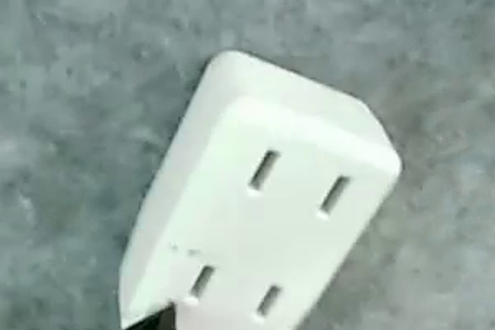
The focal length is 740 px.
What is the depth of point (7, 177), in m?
0.121
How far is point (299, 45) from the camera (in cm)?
11.7
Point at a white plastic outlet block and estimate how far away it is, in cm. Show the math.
Pixel: (261, 207)
Opposite edges: (154, 179), (339, 267)
Apparent size = sqrt((339 - 154)^2 + (267 - 179)^2) = 205 px
Real size ≈ 3.3 cm
Distance = focal length * real size / apparent size = 740 * 3.3 / 205 = 11.9 cm
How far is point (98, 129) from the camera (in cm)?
11.9
